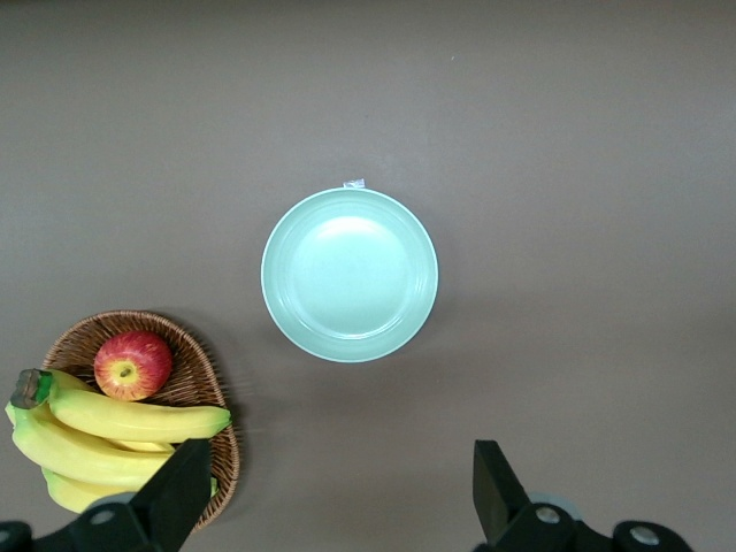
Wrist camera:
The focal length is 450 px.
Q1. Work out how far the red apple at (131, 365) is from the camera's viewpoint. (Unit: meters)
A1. 0.462 meters

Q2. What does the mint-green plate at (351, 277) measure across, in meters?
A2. 0.197 meters

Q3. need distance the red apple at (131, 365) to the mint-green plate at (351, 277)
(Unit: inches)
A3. 9.9 inches

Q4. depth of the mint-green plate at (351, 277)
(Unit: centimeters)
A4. 51.7 centimeters

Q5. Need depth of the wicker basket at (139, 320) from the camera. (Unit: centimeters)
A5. 49.8 centimeters

